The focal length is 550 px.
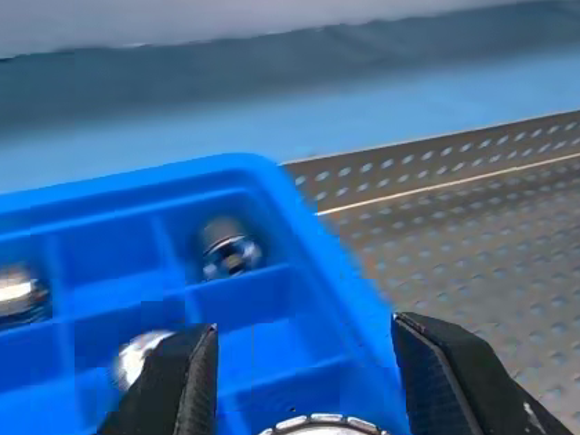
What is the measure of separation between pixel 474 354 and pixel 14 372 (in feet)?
0.654

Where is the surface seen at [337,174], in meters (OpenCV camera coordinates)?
(0.031, -0.027, 0.364)

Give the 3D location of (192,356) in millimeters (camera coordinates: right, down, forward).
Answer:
(-15, 22, 83)

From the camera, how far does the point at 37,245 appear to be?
0.810 ft

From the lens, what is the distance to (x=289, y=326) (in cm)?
26.0

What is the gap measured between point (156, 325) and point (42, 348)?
0.156 feet

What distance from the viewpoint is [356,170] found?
1.212 ft

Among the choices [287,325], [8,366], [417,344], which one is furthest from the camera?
[287,325]

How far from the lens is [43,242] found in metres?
0.247

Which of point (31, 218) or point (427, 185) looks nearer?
point (31, 218)

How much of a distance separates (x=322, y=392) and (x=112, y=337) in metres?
0.091

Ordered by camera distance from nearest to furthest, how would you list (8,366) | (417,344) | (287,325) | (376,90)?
1. (417,344)
2. (8,366)
3. (287,325)
4. (376,90)

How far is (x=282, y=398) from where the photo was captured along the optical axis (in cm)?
20.4

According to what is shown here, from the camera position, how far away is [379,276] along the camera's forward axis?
32.2 centimetres

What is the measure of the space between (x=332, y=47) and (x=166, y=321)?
0.431 meters

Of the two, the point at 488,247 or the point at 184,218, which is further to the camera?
the point at 488,247

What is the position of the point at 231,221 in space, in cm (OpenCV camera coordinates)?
(-3.0, 0.3, 28.1)

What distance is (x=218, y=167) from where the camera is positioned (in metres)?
0.278

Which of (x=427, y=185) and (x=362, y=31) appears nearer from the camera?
(x=427, y=185)

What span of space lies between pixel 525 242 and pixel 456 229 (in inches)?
1.78

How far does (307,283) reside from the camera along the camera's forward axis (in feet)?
0.768

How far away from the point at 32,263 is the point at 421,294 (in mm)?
209

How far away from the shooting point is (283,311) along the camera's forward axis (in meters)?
0.260
